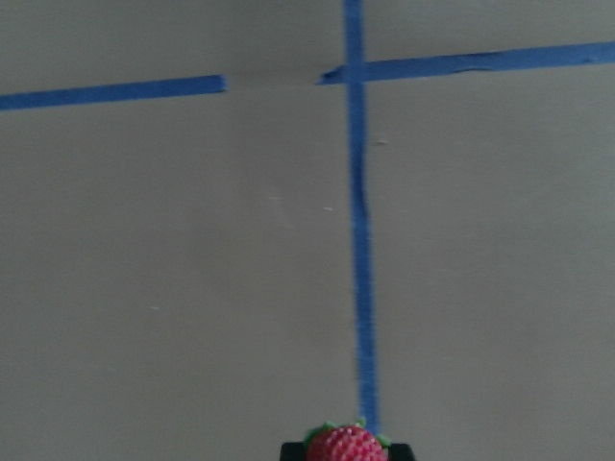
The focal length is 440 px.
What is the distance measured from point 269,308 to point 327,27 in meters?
0.15

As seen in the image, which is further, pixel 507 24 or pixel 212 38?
pixel 212 38

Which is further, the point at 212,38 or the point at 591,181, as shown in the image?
the point at 212,38

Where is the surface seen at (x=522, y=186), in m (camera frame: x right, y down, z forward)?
(0.104, -0.021, 0.216)

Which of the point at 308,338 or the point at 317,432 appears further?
the point at 308,338

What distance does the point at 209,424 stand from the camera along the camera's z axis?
25.1cm

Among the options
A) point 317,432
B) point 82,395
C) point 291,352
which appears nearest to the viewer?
point 317,432

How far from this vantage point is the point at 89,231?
0.867 feet

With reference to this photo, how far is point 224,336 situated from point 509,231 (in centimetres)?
16.0

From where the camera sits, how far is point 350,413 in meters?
0.24

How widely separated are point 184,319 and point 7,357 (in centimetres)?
12.4

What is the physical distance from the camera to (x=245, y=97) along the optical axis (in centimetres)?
24.4

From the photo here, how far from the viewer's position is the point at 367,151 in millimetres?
231

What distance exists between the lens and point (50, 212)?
269 mm

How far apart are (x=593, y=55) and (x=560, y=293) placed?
11.4cm

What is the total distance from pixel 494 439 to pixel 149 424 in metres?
0.19

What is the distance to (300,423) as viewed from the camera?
0.789 feet

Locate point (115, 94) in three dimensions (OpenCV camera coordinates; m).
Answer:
(-0.113, -0.079, 0.260)

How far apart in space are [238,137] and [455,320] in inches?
5.88

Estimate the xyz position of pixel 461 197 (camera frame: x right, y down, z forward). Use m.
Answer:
(0.076, -0.016, 0.222)

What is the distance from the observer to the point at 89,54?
26.2cm

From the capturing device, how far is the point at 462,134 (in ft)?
0.72

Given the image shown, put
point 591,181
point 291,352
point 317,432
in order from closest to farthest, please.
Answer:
point 317,432 → point 591,181 → point 291,352
